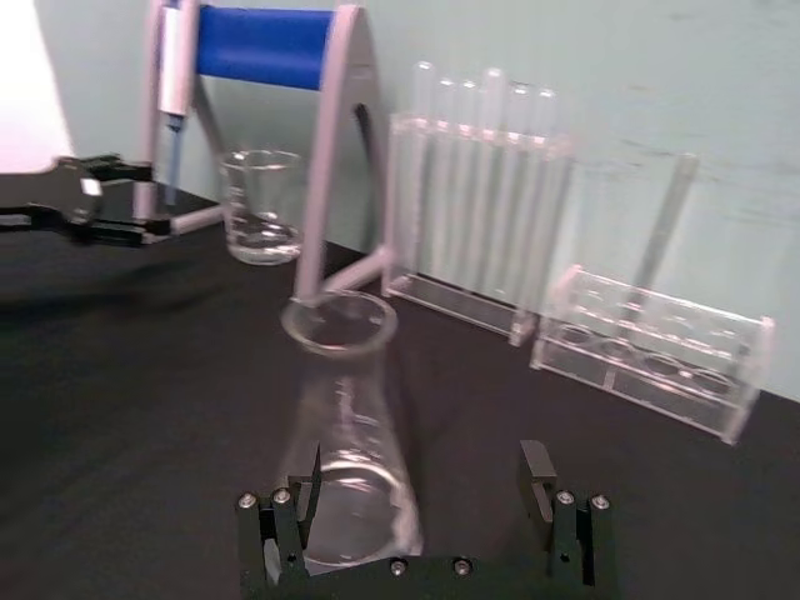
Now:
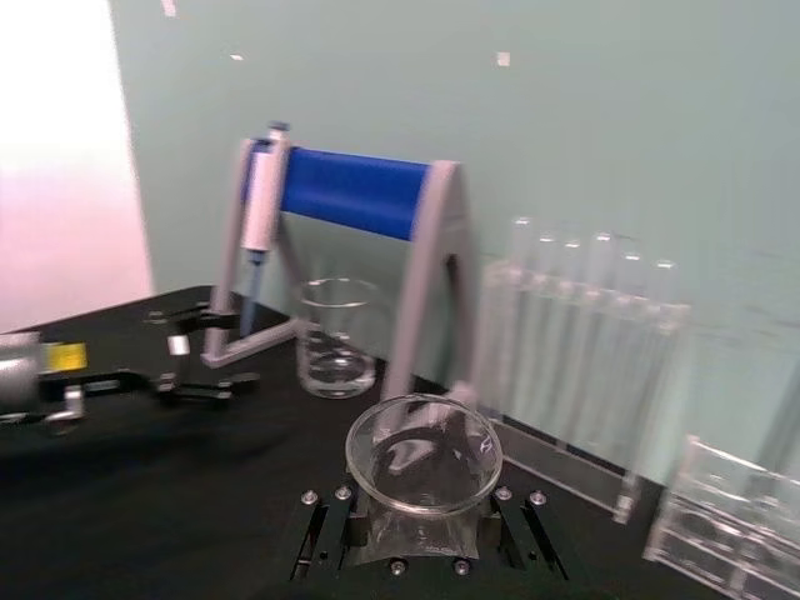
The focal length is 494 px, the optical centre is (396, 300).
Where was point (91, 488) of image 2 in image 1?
[20, 335]
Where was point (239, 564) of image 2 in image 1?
[166, 382]
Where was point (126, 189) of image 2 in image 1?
[38, 81]
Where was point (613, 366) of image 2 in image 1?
[512, 210]
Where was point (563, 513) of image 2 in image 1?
[465, 342]
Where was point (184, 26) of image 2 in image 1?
out of view
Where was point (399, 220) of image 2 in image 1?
[308, 71]
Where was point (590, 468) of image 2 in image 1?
[494, 307]
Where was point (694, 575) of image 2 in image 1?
[573, 376]
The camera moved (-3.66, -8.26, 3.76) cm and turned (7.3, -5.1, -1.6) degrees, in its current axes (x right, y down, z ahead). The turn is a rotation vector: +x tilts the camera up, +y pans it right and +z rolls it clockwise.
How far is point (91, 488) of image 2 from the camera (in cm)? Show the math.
Same point in image 1: (20, 335)
Lens distortion: small
Without the rotation = (20, 335) rotated by (-7.3, 5.1, 1.6) degrees = (79, 386)
Disparity in y = 386 - 488 = -102 px
Pixels from centre = 386 - 300 = 86 px
Depth = (focal length * move down - pixels from centre * move ahead) / disparity = (494 * (-8.26) - 86 * 3.76) / (-102) = (-4080.44 - 323.36) / (-102) = -4403.8 / (-102) = 43.2 cm
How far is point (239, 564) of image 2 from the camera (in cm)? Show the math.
Same point in image 1: (166, 382)
Lens distortion: small
Without the rotation = (166, 382) rotated by (-7.3, 5.1, 1.6) degrees = (209, 438)
Disparity in y = 438 - 564 = -126 px
Pixels from centre = 438 - 300 = 138 px
Depth = (focal length * move down - pixels from centre * move ahead) / disparity = (494 * (-8.26) - 138 * 3.76) / (-126) = (-4080.44 - 518.88) / (-126) = -4599.32 / (-126) = 36.5 cm
